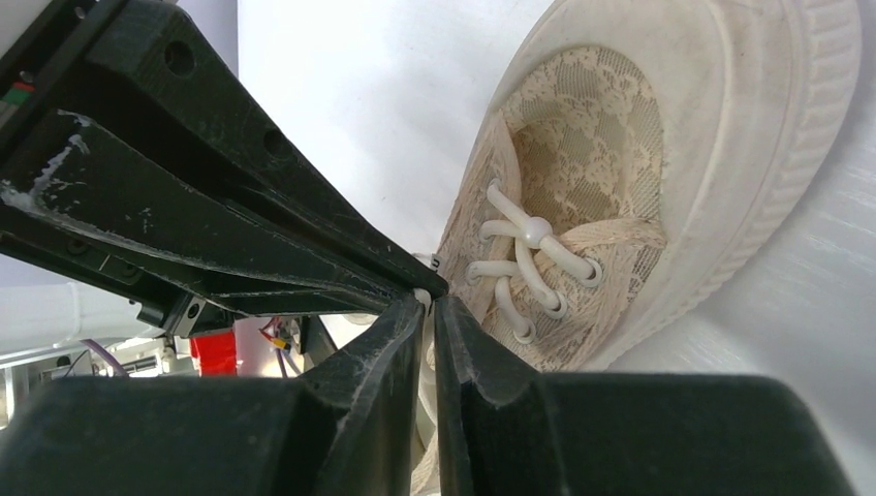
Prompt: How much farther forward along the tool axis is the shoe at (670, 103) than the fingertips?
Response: 8 mm

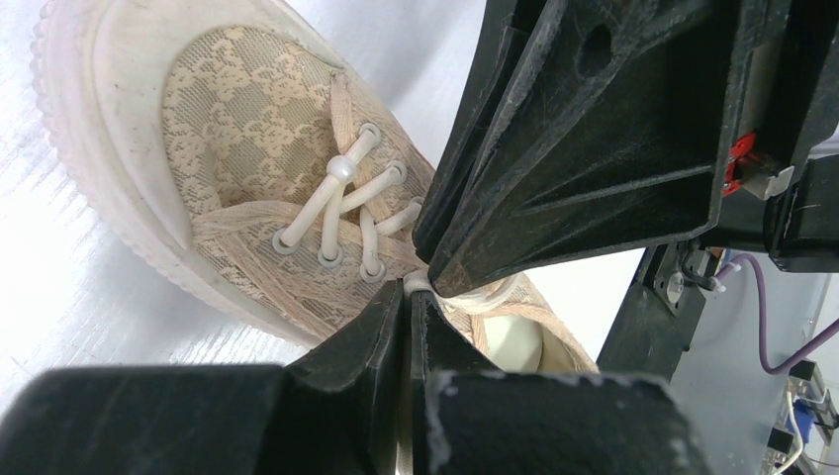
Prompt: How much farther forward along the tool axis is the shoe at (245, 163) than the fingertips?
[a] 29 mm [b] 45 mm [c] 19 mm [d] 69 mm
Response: [a] 29 mm

